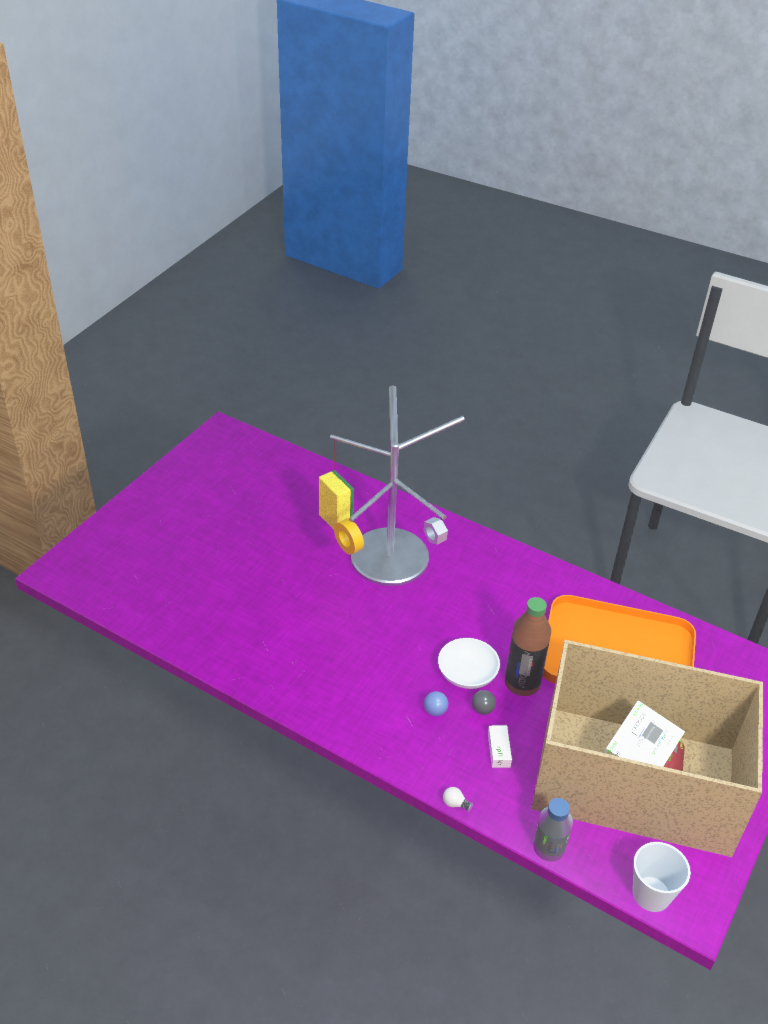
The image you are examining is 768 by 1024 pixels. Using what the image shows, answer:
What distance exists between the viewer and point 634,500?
2.773 metres

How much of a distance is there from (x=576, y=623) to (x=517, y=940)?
811 millimetres

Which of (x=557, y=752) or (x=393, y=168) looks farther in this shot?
(x=393, y=168)

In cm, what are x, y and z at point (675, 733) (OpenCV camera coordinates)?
(43.9, 33.3, 167.4)

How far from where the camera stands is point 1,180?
232.6 centimetres

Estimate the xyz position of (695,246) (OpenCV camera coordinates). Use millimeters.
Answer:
(1274, -1086, 4548)

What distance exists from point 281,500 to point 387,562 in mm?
274

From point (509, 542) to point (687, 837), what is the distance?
672 millimetres

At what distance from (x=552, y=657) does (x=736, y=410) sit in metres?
2.124

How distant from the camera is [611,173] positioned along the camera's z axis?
4567 mm

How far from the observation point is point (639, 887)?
1.549 meters

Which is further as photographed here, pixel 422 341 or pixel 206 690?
pixel 422 341

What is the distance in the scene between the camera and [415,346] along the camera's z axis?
396.1 cm

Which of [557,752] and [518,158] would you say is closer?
[557,752]

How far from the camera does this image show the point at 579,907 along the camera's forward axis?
2416mm

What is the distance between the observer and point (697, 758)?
1.768 meters

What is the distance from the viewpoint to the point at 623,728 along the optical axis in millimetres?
1673
